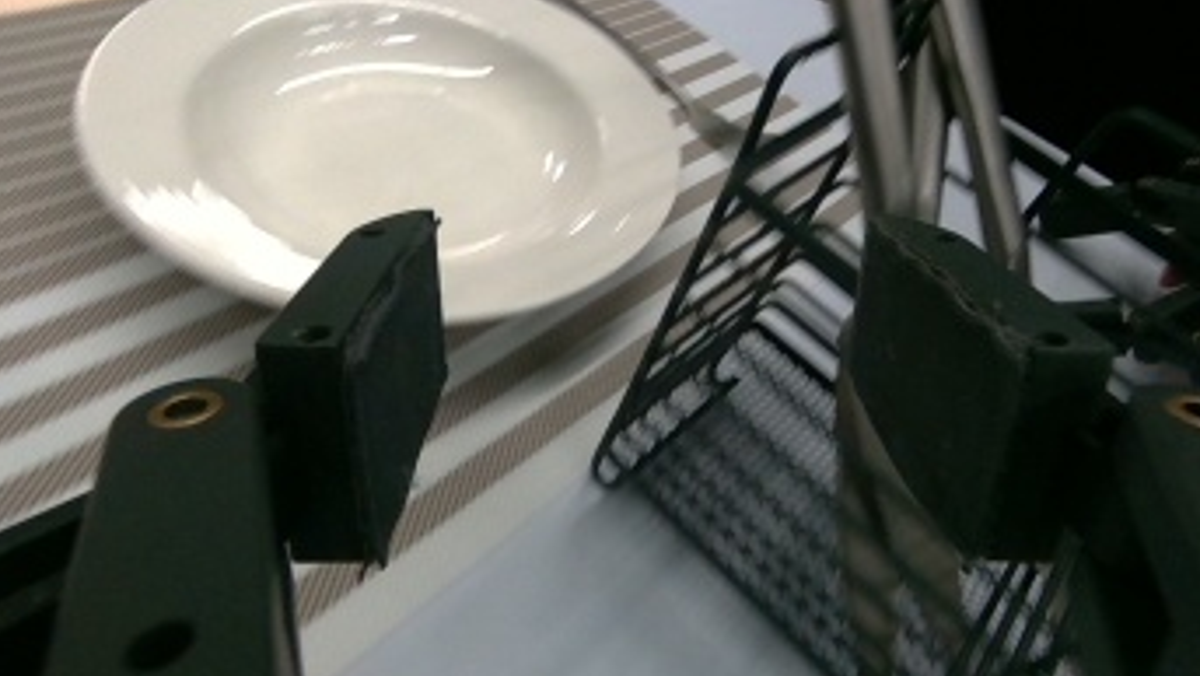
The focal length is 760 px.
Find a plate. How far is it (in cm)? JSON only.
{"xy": [327, 92], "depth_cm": 31.3}
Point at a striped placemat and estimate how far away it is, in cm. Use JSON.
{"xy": [33, 320], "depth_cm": 22.6}
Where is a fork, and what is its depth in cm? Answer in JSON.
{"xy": [718, 131], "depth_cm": 37.8}
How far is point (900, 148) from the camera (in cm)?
14.9
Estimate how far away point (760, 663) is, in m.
0.210
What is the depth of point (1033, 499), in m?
0.076
